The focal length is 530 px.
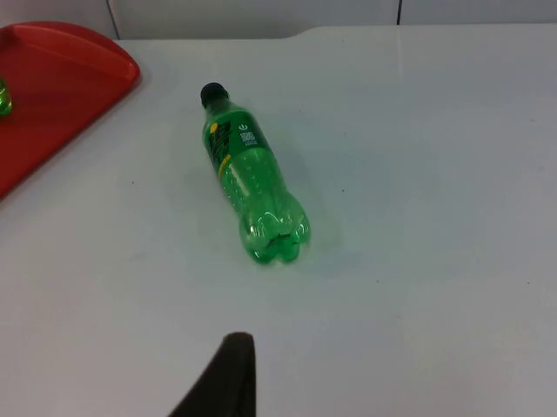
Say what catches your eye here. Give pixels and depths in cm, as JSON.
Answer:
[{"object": "tray", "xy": [61, 78], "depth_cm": 67.3}]

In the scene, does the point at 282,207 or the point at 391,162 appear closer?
the point at 282,207

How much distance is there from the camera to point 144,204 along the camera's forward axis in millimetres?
530

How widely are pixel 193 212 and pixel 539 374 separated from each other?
12.81 inches

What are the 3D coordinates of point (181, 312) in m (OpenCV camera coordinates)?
(-0.081, 0.075, 0.447)

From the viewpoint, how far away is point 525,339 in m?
0.41

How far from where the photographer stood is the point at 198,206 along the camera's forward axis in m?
0.52

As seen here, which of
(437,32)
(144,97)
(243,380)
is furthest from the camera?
(437,32)

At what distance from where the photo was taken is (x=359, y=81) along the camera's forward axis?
64.1cm

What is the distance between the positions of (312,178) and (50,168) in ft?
0.92

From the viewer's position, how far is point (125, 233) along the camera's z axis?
19.97 inches

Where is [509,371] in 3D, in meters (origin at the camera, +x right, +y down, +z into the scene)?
(0.171, 0.109, 0.396)

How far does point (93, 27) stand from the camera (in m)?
0.76

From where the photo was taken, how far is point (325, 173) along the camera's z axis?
0.54 m

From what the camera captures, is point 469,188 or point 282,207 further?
point 469,188

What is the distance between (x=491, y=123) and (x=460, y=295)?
0.751 ft

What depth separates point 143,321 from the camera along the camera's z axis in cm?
44.3

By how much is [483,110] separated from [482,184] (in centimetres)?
11.6
